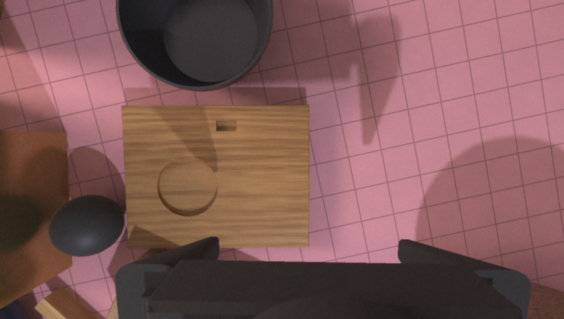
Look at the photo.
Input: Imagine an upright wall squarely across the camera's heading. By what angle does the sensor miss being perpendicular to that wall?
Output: Approximately 4 deg
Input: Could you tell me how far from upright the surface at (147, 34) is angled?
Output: Approximately 24 deg
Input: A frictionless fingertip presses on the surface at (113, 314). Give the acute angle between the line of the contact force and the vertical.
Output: Approximately 1 deg
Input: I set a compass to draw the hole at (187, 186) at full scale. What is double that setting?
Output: Approximately 0.05 m
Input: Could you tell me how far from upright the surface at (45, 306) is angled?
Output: Approximately 90 deg
